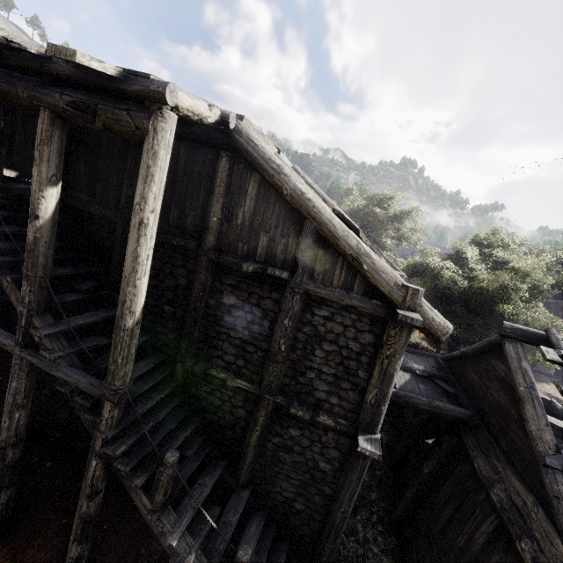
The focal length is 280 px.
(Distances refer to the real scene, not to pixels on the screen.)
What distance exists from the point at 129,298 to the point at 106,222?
3.85m

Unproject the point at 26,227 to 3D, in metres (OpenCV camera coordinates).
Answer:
(-6.01, -1.28, 6.64)

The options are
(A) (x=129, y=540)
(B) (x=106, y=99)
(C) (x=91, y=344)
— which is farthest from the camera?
(A) (x=129, y=540)

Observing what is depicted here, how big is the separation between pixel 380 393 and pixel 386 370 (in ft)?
1.75

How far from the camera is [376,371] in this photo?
242 inches

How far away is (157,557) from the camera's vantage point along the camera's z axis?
23.8 feet

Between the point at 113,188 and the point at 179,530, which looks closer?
the point at 179,530

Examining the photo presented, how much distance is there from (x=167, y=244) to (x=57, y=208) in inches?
90.7

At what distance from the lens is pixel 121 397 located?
5.46m

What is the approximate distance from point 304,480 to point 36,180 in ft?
28.8

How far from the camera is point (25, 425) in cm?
646

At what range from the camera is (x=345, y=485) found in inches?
262

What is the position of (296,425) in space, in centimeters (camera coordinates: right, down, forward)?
(36, 352, 689)

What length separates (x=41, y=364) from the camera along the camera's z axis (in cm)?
573

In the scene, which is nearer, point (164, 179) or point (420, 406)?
point (164, 179)

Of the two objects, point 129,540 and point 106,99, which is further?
point 129,540

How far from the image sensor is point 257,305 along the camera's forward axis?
6.88 meters

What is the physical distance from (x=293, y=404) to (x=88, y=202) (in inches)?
297

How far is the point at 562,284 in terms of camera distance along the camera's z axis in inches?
634

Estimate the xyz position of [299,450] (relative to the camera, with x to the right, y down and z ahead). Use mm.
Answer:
(443, 4162, 6918)

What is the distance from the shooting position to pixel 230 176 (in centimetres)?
661

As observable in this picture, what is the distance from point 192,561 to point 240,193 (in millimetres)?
7661

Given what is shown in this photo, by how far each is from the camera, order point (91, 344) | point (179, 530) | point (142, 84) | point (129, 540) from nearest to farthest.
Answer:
1. point (142, 84)
2. point (179, 530)
3. point (91, 344)
4. point (129, 540)
